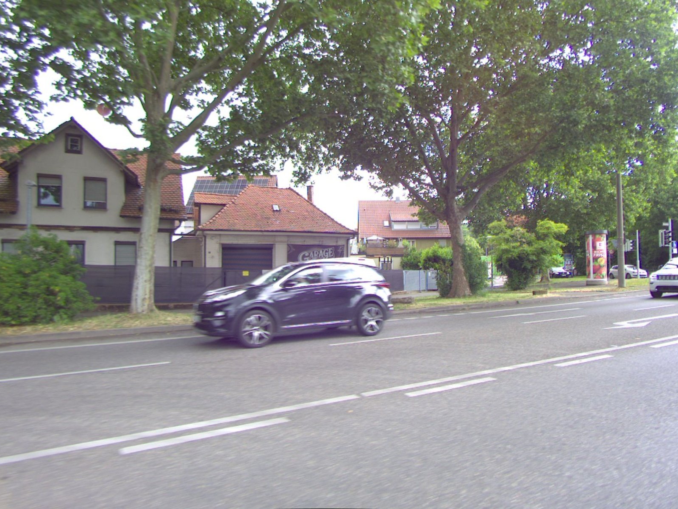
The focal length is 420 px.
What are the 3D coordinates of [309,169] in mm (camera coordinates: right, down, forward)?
(-1853, -5170, 26289)

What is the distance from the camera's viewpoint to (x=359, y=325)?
1048 centimetres

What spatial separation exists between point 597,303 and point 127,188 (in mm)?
19630

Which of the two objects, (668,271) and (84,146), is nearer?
(84,146)

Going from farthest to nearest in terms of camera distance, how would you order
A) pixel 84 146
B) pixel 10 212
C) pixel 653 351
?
pixel 84 146, pixel 10 212, pixel 653 351

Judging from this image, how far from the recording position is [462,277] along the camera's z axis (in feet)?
68.4

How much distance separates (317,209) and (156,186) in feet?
55.8

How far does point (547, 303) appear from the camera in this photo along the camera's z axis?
16.0 meters

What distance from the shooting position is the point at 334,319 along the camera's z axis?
8850mm

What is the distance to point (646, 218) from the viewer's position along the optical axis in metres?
51.0

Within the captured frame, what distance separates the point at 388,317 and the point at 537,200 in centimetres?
3722

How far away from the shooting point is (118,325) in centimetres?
1010

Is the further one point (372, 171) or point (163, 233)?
point (372, 171)

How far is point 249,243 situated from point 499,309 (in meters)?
16.1

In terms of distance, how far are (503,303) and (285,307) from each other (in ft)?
37.2

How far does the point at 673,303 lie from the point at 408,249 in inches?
1491

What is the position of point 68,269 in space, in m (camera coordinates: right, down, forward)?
(-7.75, 0.40, 11.76)

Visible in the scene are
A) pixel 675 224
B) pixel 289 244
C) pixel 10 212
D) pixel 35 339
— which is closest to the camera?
pixel 35 339

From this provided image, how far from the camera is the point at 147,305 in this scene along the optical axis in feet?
40.9

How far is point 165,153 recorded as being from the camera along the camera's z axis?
11244 mm

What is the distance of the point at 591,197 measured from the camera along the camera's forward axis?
120ft

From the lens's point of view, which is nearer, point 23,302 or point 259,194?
point 23,302

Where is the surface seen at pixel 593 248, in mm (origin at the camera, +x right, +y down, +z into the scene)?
(20280, -450, 33739)
